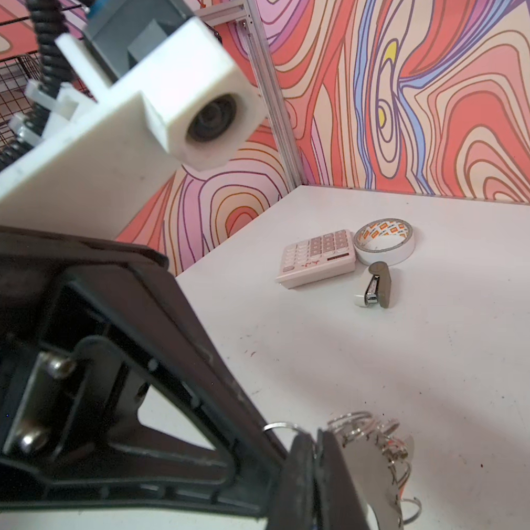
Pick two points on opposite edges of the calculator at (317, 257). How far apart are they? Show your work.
Actual size ≈ 11.6 cm
Edge pixels: (279, 268), (353, 248)
Size in pixels = √((353 - 279)² + (268 - 248)²) = 77 px
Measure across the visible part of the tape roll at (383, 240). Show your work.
Actual size ≈ 9.3 cm
Edge pixels: (353, 242), (414, 242)
Size in pixels = 414 - 353 = 61 px
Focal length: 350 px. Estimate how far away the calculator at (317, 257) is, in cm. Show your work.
Distance = focal length · actual size / size in pixels = 350 · 11.6 / 77 = 52.7 cm
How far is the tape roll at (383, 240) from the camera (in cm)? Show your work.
Distance = focal length · actual size / size in pixels = 350 · 9.3 / 61 = 53.4 cm
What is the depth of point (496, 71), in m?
0.515
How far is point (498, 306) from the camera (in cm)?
39.8
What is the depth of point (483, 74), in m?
0.527
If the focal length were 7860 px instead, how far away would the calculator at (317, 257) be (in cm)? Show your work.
Distance = focal length · actual size / size in pixels = 7860 · 11.6 / 77 = 1184.1 cm
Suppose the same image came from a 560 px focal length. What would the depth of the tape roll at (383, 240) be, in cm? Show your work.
Distance = focal length · actual size / size in pixels = 560 · 9.3 / 61 = 85.4 cm
